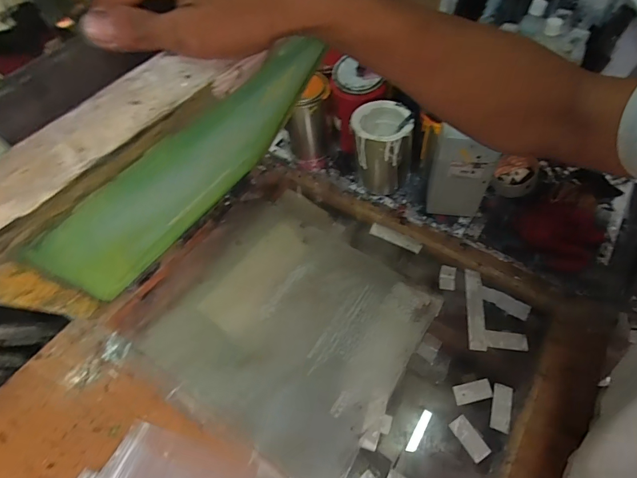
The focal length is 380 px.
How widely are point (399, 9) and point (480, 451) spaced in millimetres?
529

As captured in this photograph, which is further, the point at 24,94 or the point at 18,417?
the point at 18,417

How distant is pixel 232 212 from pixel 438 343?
45.0cm

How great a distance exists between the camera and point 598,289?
58.6 centimetres

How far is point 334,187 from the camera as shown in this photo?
2.493ft

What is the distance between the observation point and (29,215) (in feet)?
0.666

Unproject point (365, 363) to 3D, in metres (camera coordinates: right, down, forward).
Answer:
(0.075, 0.192, 0.574)

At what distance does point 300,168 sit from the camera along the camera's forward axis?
79.9 centimetres

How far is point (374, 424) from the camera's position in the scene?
1.725 ft

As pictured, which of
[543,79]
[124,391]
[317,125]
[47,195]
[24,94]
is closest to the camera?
[47,195]

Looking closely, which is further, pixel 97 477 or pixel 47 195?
pixel 97 477

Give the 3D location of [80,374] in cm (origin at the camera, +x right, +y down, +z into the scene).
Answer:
(-35.3, 20.3, 60.3)

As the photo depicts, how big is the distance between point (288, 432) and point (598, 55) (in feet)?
2.909

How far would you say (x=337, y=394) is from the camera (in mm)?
549

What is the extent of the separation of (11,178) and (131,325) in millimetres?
489

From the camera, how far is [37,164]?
207 mm

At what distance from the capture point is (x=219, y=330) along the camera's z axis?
629 mm

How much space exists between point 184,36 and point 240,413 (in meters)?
0.492

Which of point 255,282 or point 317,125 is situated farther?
point 317,125

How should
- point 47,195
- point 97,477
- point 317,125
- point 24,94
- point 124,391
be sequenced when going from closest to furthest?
point 47,195, point 24,94, point 97,477, point 124,391, point 317,125

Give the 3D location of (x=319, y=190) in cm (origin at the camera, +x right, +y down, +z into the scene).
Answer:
(0.5, -10.0, 77.1)

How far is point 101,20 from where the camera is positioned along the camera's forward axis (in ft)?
0.751

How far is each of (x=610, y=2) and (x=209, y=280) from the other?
0.872 m
